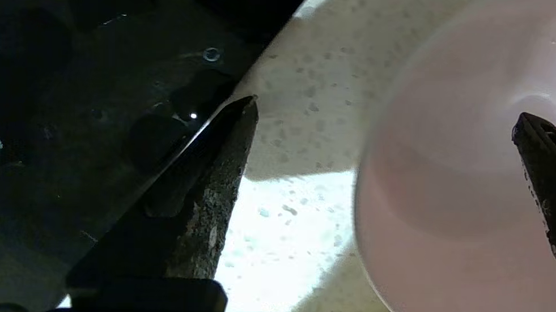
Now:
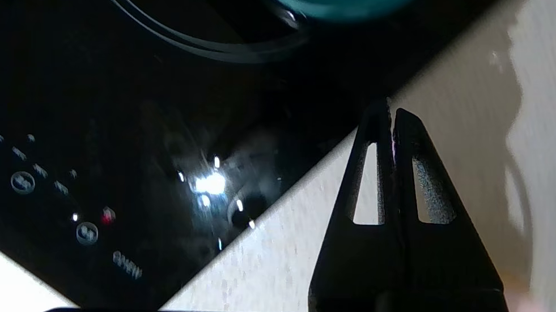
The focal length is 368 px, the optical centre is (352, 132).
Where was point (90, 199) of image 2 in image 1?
out of view
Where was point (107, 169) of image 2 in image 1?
out of view
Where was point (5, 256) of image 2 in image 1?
out of view
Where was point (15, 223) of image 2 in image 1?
out of view
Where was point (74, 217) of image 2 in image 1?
out of view
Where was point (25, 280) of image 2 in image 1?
out of view
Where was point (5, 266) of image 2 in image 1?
out of view
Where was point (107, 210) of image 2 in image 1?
out of view
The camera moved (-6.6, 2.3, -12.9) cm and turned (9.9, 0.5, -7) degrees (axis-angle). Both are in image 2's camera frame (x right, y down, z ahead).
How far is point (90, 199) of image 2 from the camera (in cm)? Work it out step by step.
Same point in image 1: out of view, so can't triangulate
Estimated depth ≈ 22.9 cm
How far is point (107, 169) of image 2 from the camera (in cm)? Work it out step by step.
Same point in image 1: out of view, so can't triangulate
Estimated depth ≈ 22.8 cm
